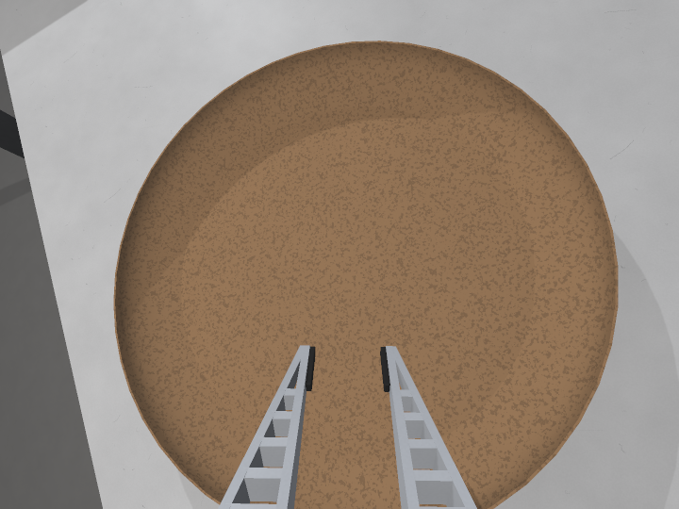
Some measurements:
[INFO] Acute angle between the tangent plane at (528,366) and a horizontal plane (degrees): 25
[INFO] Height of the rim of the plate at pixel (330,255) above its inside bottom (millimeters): 26
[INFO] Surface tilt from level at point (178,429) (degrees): 50
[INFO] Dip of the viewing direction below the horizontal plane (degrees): 72
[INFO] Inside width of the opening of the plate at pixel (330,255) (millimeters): 266
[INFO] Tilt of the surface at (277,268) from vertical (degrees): 90
